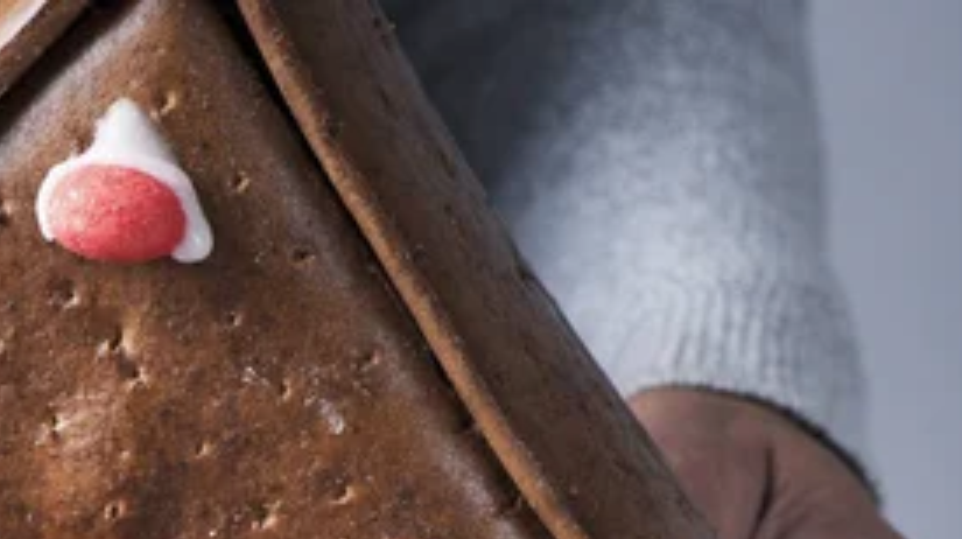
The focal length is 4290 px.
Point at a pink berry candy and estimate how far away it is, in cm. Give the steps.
Position in the image: (117, 215)
Opposite edges: (50, 204), (187, 225)
Size in the image = √((187 − 50)² + (225 − 204)²) = 139 px
Actual size ≈ 2.3 cm
Depth = focal length × actual size / size in the image = 4290 × 2.3 / 139 = 71.0 cm
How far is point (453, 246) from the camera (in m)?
0.713
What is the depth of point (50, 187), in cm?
71.1
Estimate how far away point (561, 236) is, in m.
0.904
